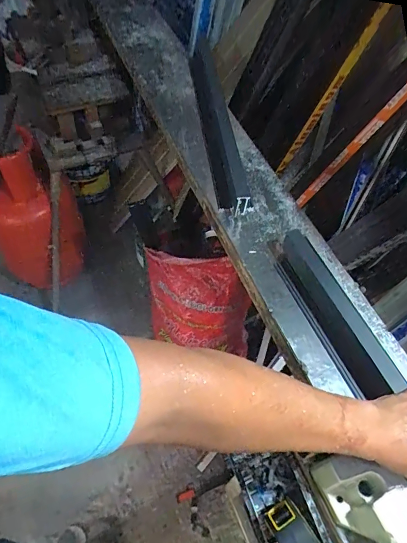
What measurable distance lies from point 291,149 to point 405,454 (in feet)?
2.162

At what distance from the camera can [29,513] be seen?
1.159 meters

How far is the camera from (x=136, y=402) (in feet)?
0.772

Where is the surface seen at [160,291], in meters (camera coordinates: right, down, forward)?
(-0.104, 0.050, 0.960)

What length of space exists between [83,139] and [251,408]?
37.91 inches

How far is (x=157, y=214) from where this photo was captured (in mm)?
1370

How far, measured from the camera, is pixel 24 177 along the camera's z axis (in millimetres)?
1092

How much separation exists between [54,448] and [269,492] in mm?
417

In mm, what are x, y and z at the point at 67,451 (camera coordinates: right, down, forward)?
(-74, 97, 212)

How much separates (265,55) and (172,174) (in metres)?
0.627

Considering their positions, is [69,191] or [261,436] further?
[69,191]

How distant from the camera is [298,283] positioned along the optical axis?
1.978ft

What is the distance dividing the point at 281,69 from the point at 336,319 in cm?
52.0

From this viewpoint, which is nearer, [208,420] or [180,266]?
[208,420]

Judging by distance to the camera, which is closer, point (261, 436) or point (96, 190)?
point (261, 436)

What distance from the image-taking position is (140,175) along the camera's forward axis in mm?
1423

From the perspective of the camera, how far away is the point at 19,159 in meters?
1.034

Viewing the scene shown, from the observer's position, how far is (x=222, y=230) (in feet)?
2.095

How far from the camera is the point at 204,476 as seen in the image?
3.967ft

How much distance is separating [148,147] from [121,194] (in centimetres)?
30.0

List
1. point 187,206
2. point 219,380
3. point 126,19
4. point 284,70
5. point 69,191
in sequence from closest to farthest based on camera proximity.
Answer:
point 219,380
point 284,70
point 126,19
point 187,206
point 69,191

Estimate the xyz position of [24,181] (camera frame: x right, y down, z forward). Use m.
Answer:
(-0.505, -0.254, 1.106)

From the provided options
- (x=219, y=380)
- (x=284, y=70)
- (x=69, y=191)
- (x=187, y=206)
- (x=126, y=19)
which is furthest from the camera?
(x=69, y=191)
